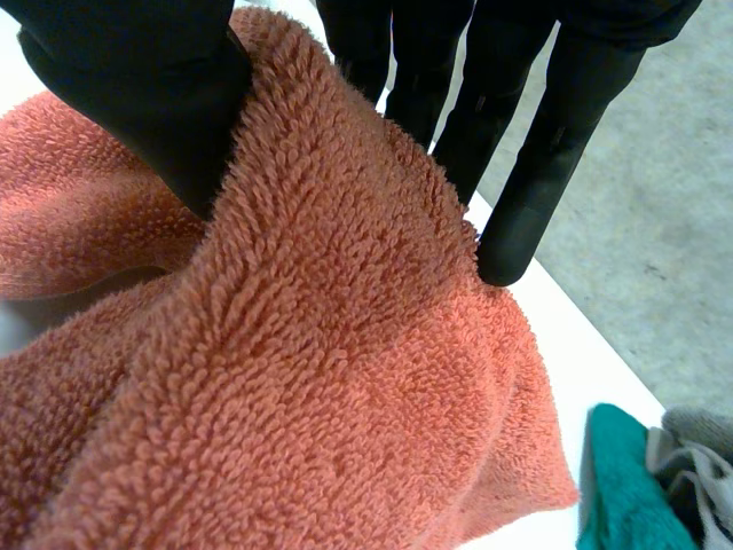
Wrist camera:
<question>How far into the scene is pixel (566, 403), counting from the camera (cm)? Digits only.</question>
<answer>41.8</answer>
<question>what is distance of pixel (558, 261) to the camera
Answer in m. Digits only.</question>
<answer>0.652</answer>
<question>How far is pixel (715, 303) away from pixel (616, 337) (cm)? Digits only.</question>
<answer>12.3</answer>
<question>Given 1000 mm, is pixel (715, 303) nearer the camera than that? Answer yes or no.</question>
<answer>yes</answer>
